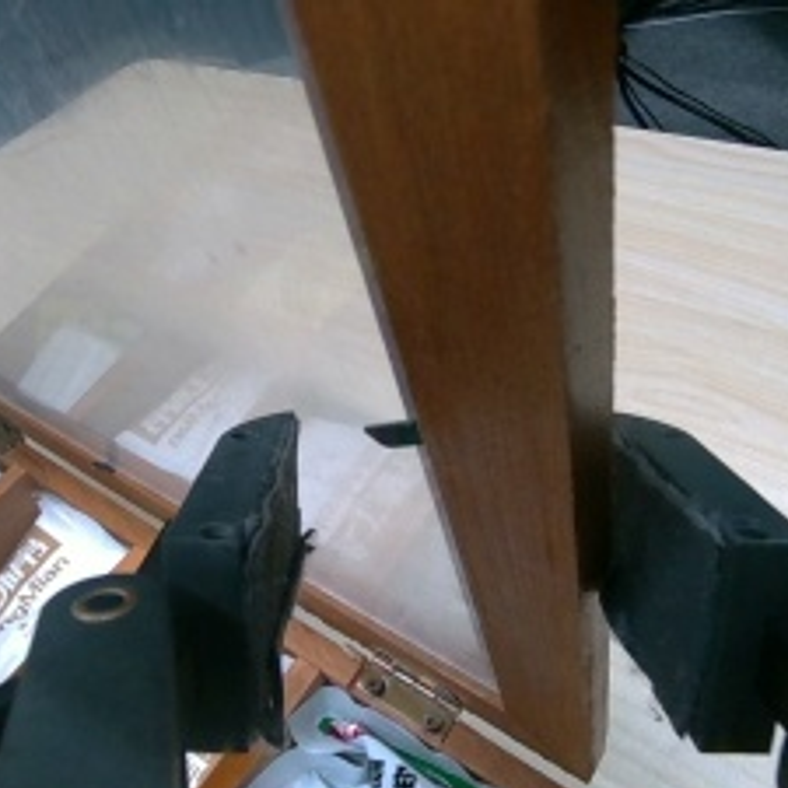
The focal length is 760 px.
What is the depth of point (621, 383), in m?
0.286
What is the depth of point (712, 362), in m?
0.285
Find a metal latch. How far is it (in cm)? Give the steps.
Position in the image: (422, 705)
Endpoints: (360, 670), (450, 725)
Span in pixels = sqrt((450 - 360)^2 + (725 - 670)^2) = 105 px
Actual span ≈ 2.4 cm
Distance = focal length * actual span / span in pixels = 760 * 2.4 / 105 = 17.4 cm
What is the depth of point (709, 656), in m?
0.072
